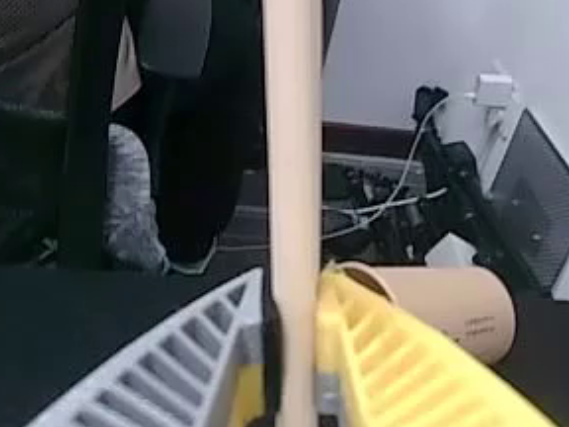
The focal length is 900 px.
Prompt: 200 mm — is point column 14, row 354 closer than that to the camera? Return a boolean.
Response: False

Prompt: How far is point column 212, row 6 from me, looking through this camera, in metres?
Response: 0.931 m.

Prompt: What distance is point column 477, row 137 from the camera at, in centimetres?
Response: 155.2 cm.

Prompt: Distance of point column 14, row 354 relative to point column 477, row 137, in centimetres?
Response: 122.5 cm.

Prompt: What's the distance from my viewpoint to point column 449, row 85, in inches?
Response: 66.0 in.

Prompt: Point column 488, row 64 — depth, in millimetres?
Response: 1516 mm.

